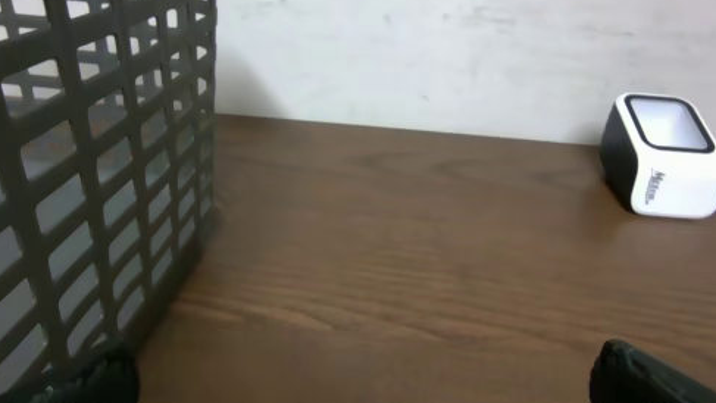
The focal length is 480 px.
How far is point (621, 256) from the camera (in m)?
0.41
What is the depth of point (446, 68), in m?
0.57
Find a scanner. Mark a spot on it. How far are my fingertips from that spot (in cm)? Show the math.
Where the fingertips would meet: at (358, 366), depth ≈ 9.5 cm
Scanner: at (666, 156), depth ≈ 43.5 cm
Forward = object depth - fingertip depth = 43.5 - 9.5 = 34.0 cm
Right of the fingertips ≈ 28.0 cm
Down from the fingertips ≈ -7.1 cm
Total distance = sqrt(forward^2 + right^2 + down^2) = sqrt(34.0^2 + 28.0^2 + (-7.1)^2) = 44.6 cm
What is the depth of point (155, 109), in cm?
24.5
